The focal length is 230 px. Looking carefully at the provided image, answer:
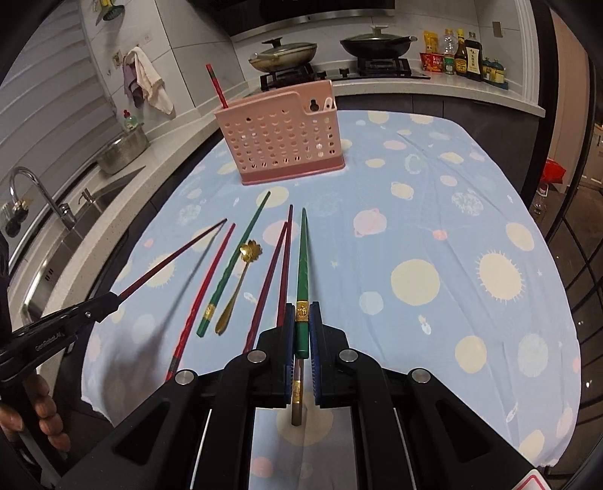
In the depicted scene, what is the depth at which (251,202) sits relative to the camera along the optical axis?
0.354 metres

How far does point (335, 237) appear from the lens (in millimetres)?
270

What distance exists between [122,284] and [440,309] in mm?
444

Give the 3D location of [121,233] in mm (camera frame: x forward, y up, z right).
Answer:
(373, 41, -372)

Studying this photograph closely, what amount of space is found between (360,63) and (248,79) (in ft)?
2.248

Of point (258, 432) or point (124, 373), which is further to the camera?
point (124, 373)

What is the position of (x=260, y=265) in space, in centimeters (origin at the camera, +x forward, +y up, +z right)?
(26.8, -1.3, -4.9)

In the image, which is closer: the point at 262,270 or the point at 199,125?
the point at 262,270

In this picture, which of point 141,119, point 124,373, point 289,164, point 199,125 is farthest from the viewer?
point 141,119

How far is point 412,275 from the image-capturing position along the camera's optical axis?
21.6 cm

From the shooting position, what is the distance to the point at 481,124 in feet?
1.929

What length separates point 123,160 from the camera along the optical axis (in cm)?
65.1

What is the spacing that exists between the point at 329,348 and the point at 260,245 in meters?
0.220

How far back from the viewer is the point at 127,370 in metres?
0.203

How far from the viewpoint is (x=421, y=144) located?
37.8cm

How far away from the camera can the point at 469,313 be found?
0.572 ft

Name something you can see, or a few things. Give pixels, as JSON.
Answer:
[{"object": "gold band", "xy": [297, 392]}, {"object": "green chopstick", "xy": [303, 264]}]

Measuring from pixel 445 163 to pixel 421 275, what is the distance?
0.803 ft
